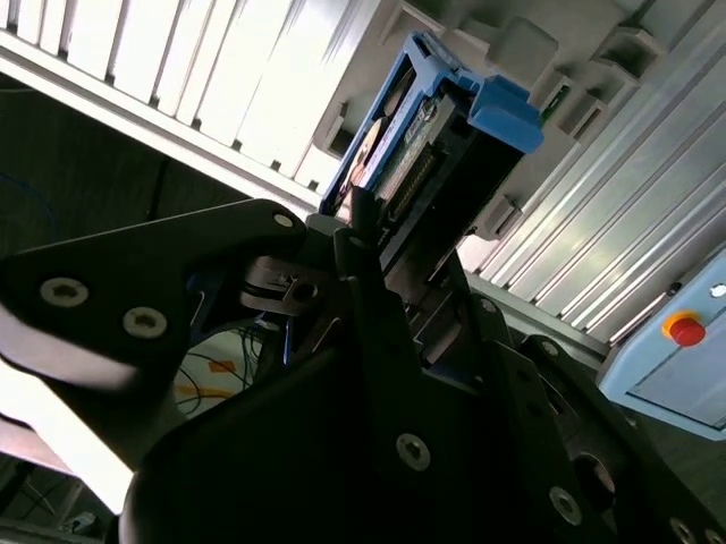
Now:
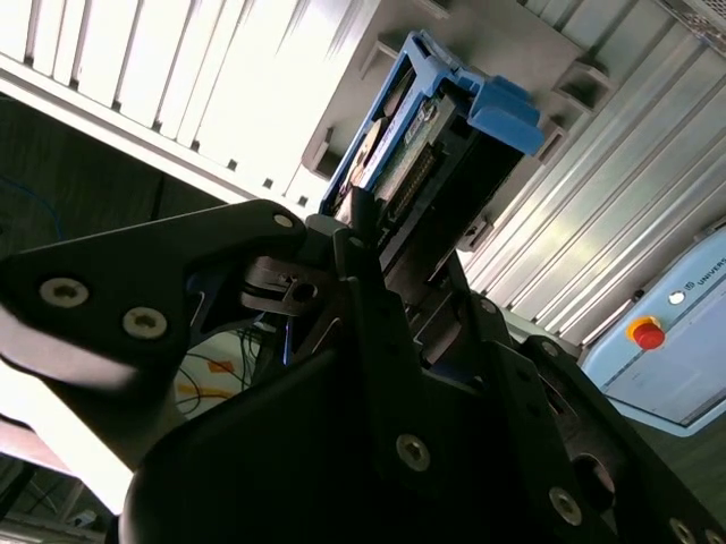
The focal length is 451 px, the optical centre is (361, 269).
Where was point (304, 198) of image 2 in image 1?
[315, 183]
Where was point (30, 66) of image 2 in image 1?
[13, 33]
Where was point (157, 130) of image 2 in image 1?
[154, 106]
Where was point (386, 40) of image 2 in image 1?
[408, 2]
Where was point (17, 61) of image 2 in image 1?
[1, 29]
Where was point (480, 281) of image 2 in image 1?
[504, 272]
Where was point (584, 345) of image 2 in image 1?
[613, 342]
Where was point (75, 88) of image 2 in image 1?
[64, 59]
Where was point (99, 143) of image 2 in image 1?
[96, 135]
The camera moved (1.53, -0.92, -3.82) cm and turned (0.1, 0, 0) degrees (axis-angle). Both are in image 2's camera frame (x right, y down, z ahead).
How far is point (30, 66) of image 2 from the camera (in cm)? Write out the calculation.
Match in image 1: (13, 33)
Lens distortion: small
With the camera's turn undone = (13, 33) rotated by (-0.1, 0, 0) degrees = (13, 34)
Parallax in y = 34 - 66 = -32 px
Pixels from centre = 34 - 269 = -235 px
Depth = (focal length × move down - pixels from centre × move ahead) / parallax = (451 × (-0.92) - (-235) × (-3.82)) / (-32) = (-414.92 - 897.7) / (-32) = -1312.62 / (-32) = 41.0 cm
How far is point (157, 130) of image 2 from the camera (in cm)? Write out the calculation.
Match in image 1: (154, 106)
Lens distortion: small
With the camera's turn undone = (154, 106) rotated by (-0.1, 0, 0) degrees = (154, 107)
Parallax in y = 107 - 130 = -23 px
Pixels from centre = 107 - 269 = -162 px
Depth = (focal length × move down - pixels from centre × move ahead) / parallax = (451 × (-0.92) - (-162) × (-3.82)) / (-23) = (-414.92 - 618.84) / (-23) = -1033.76 / (-23) = 44.9 cm
